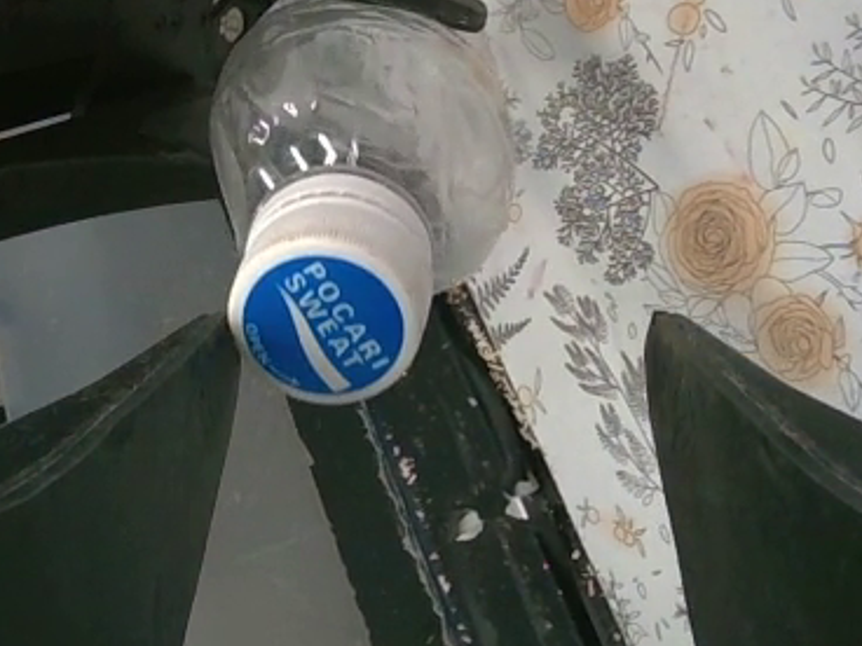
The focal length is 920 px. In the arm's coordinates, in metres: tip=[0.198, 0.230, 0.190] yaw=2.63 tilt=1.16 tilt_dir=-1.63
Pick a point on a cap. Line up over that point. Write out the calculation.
Cap: at (333, 291)
Where the gripper would land: (442, 332)
Gap right in the image ≈ 0.000 m
Gap up in the image ≈ 0.007 m
Image right, in the arm's axes = (cos(yaw), sin(yaw)) = (cos(2.63), sin(2.63)) = (-0.872, 0.490)
Image up, in the arm's axes = (-sin(yaw), cos(yaw)) = (-0.490, -0.872)
Move = gap right × image right + gap up × image up = 0.000 × (-0.872, 0.490) + 0.007 × (-0.490, -0.872) = (-0.003, -0.006) m
Goal = tip + move = (0.198, 0.230) + (-0.003, -0.006) = (0.195, 0.224) m
Length of the move = √((-0.003)² + (-0.006)²) = 0.007 m
Lined up before moving (within 0.02 m)? 0.007 < 0.02, so yes
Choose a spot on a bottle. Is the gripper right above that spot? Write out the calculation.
Bottle: at (359, 115)
Where the gripper would land: (442, 332)
Gap right in the image ≈ -0.023 m
Gap up in the image ≈ 0.039 m
Image right, in the arm's axes = (cos(yaw), sin(yaw)) = (cos(2.63), sin(2.63)) = (-0.872, 0.490)
Image up, in the arm's axes = (-sin(yaw), cos(yaw)) = (-0.490, -0.872)
Move = gap right × image right + gap up × image up = -0.023 × (-0.872, 0.490) + 0.039 × (-0.490, -0.872) = (0.001, -0.045) m
Goal = tip + move = (0.198, 0.230) + (0.001, -0.045) = (0.199, 0.185) m
Length of the move = √(0.001² + (-0.045)²) = 0.045 m
Lined up (within 0.02 m)? 0.045 ≥ 0.02, so no
